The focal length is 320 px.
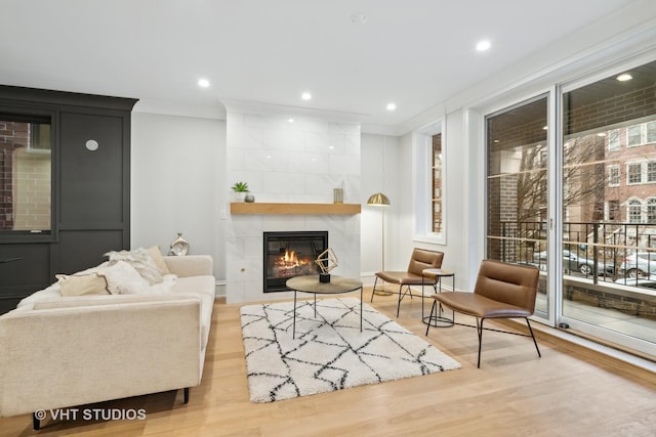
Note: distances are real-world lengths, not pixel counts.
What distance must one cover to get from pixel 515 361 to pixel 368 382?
123 centimetres

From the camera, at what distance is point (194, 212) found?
4.47 meters

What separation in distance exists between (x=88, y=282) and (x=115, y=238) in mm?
2136

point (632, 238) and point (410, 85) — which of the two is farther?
point (410, 85)

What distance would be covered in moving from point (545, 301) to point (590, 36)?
234 centimetres

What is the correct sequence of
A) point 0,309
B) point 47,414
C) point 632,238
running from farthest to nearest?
1. point 0,309
2. point 632,238
3. point 47,414

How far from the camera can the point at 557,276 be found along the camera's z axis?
9.87 feet

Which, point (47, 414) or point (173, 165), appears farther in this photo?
point (173, 165)

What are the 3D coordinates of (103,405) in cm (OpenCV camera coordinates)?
(-136, 113, 194)

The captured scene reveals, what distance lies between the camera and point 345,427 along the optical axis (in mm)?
1768

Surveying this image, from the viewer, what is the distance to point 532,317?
127 inches

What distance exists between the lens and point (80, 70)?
10.8 feet

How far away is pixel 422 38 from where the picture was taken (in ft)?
8.95

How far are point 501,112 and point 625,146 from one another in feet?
4.47

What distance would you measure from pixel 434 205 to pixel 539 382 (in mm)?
3040

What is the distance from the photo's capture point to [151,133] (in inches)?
170

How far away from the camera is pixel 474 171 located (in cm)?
394

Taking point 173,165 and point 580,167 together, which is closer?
point 580,167

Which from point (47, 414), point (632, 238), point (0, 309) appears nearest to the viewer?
point (47, 414)

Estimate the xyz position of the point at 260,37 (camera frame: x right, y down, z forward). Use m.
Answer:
(-0.57, -1.53, 2.72)

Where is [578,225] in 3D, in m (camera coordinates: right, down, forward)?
(2.25, 0.06, 2.89)

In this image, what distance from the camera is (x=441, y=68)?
3.29m

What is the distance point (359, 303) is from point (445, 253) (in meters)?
1.35
